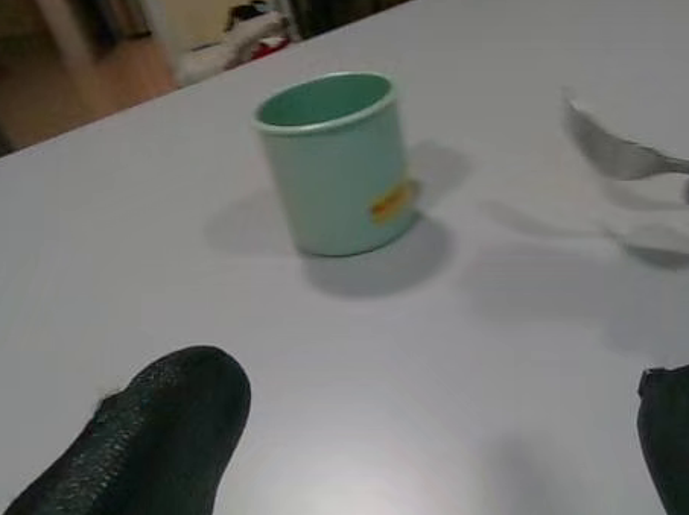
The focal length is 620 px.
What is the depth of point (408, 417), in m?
0.256
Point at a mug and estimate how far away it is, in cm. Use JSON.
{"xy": [335, 158], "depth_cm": 30.6}
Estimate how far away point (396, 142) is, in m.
0.326
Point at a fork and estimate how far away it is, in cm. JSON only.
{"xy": [619, 152], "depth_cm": 31.0}
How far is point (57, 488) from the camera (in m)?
0.062
